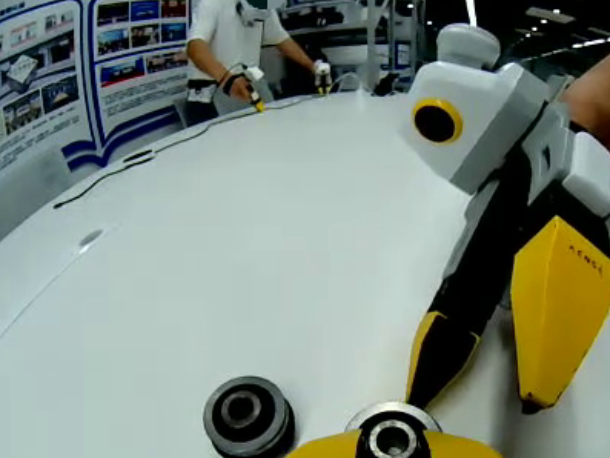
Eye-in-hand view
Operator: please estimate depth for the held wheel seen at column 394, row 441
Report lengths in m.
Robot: 0.109 m
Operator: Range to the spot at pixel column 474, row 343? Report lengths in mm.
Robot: 127 mm
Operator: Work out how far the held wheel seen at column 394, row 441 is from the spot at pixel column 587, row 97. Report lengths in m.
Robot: 0.226 m
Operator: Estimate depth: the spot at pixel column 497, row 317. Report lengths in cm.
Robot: 17.2 cm
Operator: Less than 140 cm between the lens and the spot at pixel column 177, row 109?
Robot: No
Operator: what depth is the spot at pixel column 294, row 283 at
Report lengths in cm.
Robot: 23.6 cm
